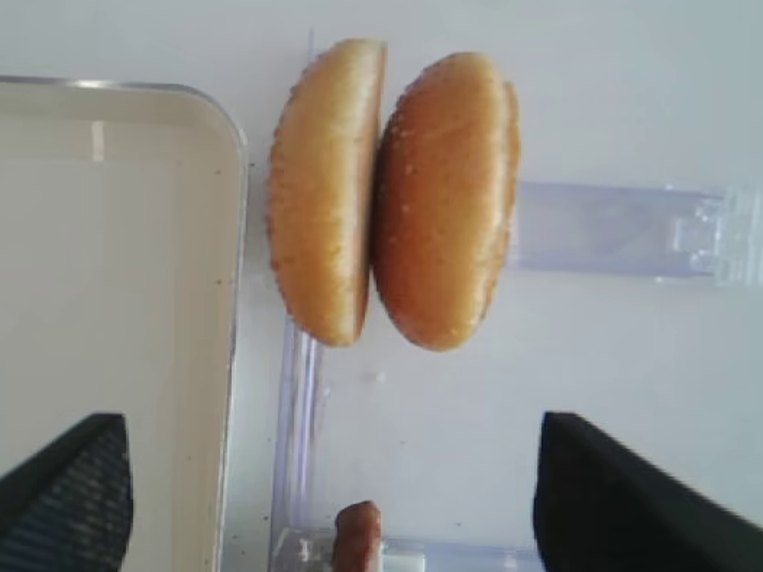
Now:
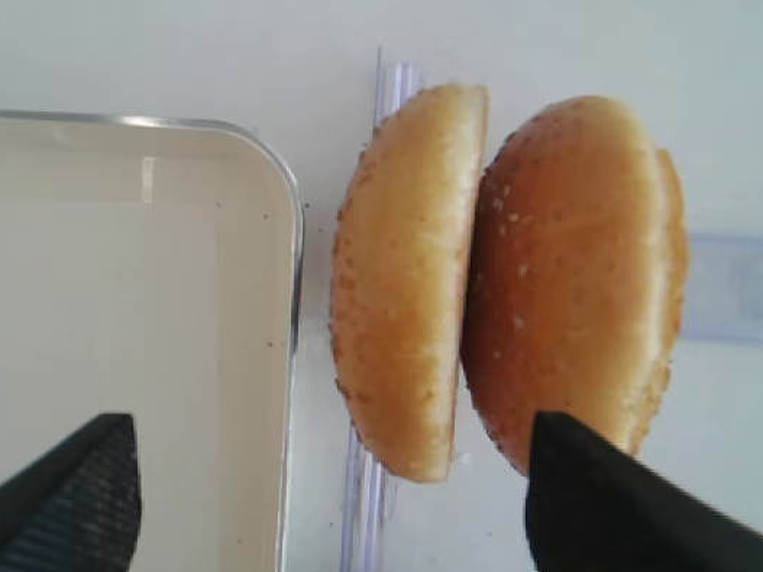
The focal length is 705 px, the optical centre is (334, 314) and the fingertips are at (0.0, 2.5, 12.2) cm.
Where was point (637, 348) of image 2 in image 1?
[485, 215]
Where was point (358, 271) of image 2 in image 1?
[287, 161]
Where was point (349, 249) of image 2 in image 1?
[281, 148]
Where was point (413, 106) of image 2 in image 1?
[330, 50]
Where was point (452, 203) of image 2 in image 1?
[354, 106]
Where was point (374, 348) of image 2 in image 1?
[296, 217]
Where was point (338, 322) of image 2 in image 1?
[270, 205]
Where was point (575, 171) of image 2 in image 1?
[445, 94]
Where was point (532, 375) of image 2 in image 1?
[415, 247]
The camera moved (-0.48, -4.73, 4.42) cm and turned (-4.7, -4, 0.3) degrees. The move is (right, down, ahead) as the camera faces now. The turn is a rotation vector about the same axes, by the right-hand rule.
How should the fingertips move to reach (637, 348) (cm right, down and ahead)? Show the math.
In image 1: (485, 215)
Lens distortion: small
Without the rotation = (485, 215) rotated by (4.7, 4, -0.3) degrees = (539, 152)
Shift in y = 152 − 348 = -196 px
Pixels from centre = 152 − 314 = -162 px
Depth = (focal length × move down − pixels from centre × move ahead) / shift = (705 × (-4.73) − (-162) × 4.42) / (-196) = (-3334.65 − (-716.04)) / (-196) = -2618.61 / (-196) = 13.4 cm
Right of the camera = (x − centre x) × depth / focal length = (637 − 334) × 13.4 / 705 = 5.8 cm
Down from the camera = (y − centre y) × depth / focal length = (348 − 314) × 13.4 / 705 = 0.6 cm
Offset = (right, down, depth) − fingertips = (5.8, 0.6, 13.4) − (0.0, 2.5, 12.2) = (5.8, -1.9, 1.2) cm
Between the fingers? no
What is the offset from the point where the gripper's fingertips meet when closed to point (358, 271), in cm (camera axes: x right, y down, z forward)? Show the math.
In image 1: (287, 161)
Lens distortion: small
Without the rotation = (287, 161) rotated by (4.7, 4, -0.3) degrees = (335, 100)
Shift in y = 100 − 271 = -171 px
Pixels from centre = 100 − 314 = -214 px
Depth = (focal length × move down − pixels from centre × move ahead) / shift = (705 × (-4.73) − (-214) × 4.42) / (-171) = (-3334.65 − (-945.88)) / (-171) = -2388.77 / (-171) = 14.0 cm
Right of the camera = (x − centre x) × depth / focal length = (358 − 334) × 14.0 / 705 = 0.5 cm
Down from the camera = (y − centre y) × depth / focal length = (271 − 314) × 14.0 / 705 = -0.9 cm
Offset = (right, down, depth) − fingertips = (0.5, -0.9, 14.0) − (0.0, 2.5, 12.2) = (0.5, -3.4, 1.8) cm
Between the fingers? no
